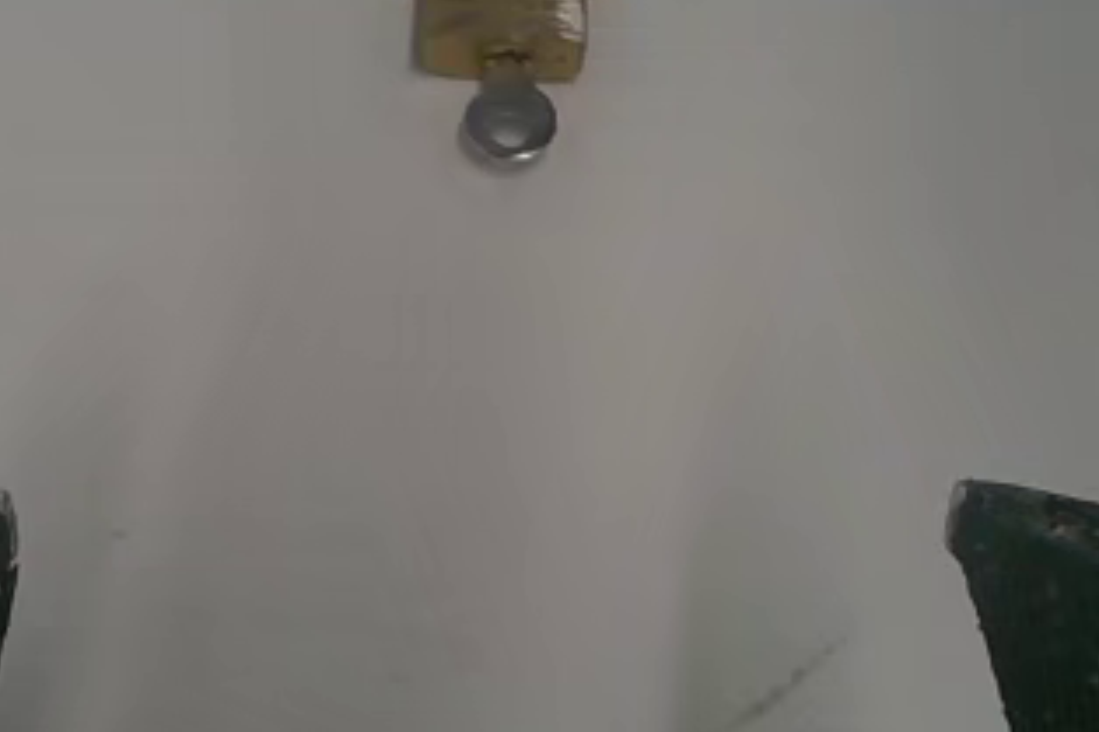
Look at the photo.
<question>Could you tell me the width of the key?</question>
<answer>12 millimeters.</answer>
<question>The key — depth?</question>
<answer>181 millimeters.</answer>
